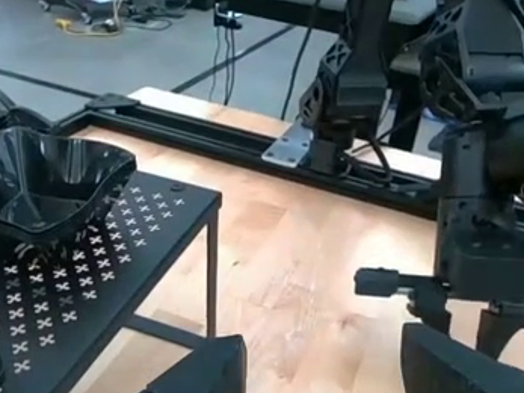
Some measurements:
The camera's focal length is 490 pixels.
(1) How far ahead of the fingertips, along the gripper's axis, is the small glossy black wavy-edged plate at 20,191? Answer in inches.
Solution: 7.3 inches.
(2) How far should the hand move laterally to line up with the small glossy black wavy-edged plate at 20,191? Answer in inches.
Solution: Left by 6.3 inches.
